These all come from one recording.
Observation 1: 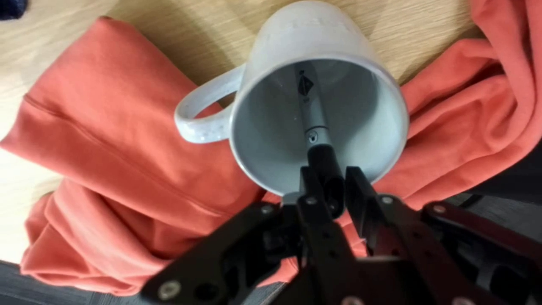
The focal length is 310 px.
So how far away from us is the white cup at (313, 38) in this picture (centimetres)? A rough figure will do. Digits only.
15

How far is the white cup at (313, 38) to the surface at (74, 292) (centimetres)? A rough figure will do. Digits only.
236

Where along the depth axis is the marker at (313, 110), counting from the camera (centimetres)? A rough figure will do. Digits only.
20

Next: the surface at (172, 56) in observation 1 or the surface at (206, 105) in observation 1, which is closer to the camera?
surface at (206, 105) in observation 1

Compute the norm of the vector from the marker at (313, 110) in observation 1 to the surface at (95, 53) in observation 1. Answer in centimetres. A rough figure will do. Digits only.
16

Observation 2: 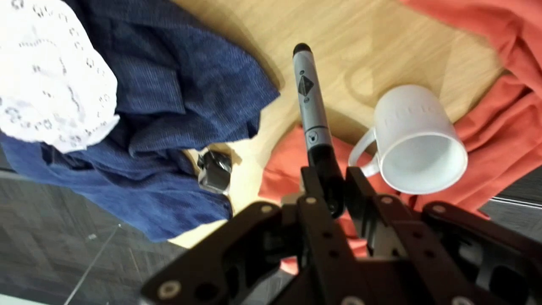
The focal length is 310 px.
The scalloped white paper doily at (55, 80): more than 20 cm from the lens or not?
yes

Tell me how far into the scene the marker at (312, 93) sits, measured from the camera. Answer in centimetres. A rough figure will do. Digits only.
21

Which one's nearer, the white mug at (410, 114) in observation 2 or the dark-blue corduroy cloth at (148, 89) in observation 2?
white mug

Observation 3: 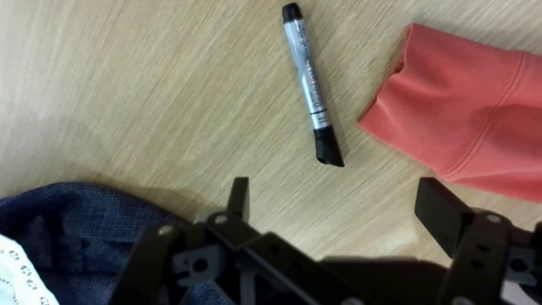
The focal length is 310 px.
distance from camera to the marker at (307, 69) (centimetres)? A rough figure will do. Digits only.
24

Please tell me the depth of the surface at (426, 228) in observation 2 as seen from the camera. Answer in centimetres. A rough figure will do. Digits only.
10

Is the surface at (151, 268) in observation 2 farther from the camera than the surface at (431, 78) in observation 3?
yes

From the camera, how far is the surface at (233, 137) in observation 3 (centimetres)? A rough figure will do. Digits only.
29

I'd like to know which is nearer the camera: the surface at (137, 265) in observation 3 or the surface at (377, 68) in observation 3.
surface at (137, 265) in observation 3

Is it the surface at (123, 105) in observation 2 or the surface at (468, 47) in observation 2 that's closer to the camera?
surface at (468, 47) in observation 2

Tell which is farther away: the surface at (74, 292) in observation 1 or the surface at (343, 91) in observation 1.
surface at (74, 292) in observation 1

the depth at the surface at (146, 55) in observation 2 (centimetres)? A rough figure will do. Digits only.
42

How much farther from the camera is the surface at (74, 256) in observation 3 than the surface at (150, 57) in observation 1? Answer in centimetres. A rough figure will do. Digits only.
11

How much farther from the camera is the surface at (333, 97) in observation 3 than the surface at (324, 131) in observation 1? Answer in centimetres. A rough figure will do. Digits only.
7

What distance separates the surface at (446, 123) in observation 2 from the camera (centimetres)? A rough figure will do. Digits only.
34

